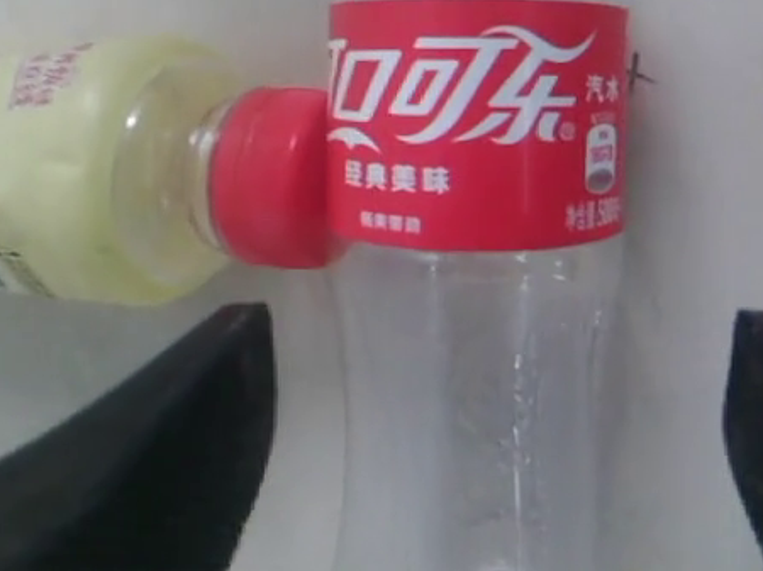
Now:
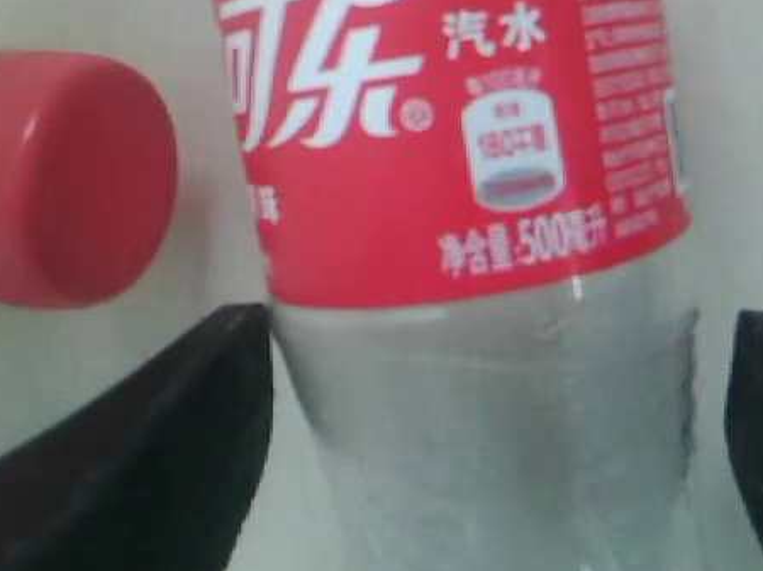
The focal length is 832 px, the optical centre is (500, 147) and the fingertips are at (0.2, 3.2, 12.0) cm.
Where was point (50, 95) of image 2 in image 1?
[304, 119]
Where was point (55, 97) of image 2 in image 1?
[307, 120]
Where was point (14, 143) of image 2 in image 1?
[284, 153]
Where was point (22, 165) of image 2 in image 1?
[290, 168]
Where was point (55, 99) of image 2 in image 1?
[307, 121]
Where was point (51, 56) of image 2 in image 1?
[300, 91]
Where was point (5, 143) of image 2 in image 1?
[278, 153]
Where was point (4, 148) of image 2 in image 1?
[277, 156]
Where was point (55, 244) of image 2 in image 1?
[306, 224]
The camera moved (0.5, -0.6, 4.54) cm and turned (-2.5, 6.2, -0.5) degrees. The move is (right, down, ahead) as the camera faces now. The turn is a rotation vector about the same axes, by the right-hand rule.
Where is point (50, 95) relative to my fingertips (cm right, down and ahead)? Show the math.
In image 1: (304, 119)
Lens distortion: small
With the camera's turn undone = (304, 119) rotated by (2.5, -6.2, 0.5) degrees = (206, 79)
Disparity in x = 206 - 50 = 156 px
Pixels from centre = 206 - 500 = -294 px
Depth = (focal length * move right - pixels from centre * move ahead) / disparity = (832 * 0.5 - (-294) * 4.54) / 156 = (416 - (-1334.76)) / 156 = 1750.76 / 156 = 11.2 cm
Right of the camera = (x - centre x) * depth / focal length = (50 - 500) * 11.2 / 832 = -6.1 cm
Down from the camera = (y - centre y) * depth / focal length = (95 - 147) * 11.2 / 832 = -0.7 cm
Offset = (right, down, depth) - fingertips = (-6.1, -0.7, 11.2) - (0.2, 3.2, 12.0) = (-6.3, -3.9, -0.8) cm
If I closed now, would that point be between the fingertips? no
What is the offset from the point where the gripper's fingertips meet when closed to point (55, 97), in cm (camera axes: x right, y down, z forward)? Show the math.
In image 1: (307, 120)
Lens distortion: small
With the camera's turn undone = (307, 120) rotated by (2.5, -6.2, 0.5) degrees = (209, 80)
Disparity in x = 209 - 55 = 154 px
Pixels from centre = 209 - 500 = -291 px
Depth = (focal length * move right - pixels from centre * move ahead) / disparity = (832 * 0.5 - (-291) * 4.54) / 154 = (416 - (-1321.14)) / 154 = 1737.14 / 154 = 11.3 cm
Right of the camera = (x - centre x) * depth / focal length = (55 - 500) * 11.3 / 832 = -6.0 cm
Down from the camera = (y - centre y) * depth / focal length = (97 - 147) * 11.3 / 832 = -0.7 cm
Offset = (right, down, depth) - fingertips = (-6.0, -0.7, 11.3) - (0.2, 3.2, 12.0) = (-6.2, -3.9, -0.7) cm
If I closed now, would that point be between the fingertips? no
